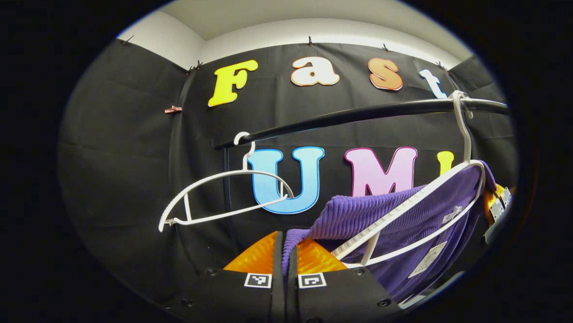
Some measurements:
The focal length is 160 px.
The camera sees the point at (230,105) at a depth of 69.9 centimeters.
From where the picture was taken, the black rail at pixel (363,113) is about 15.2 centimeters away.
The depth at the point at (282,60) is 66.2 centimeters.
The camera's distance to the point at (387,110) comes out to 13.3 centimeters.
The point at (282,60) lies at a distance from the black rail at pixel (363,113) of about 76.2 centimeters.
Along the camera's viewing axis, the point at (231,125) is 69.5 centimeters out.
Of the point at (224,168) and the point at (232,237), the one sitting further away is the point at (232,237).
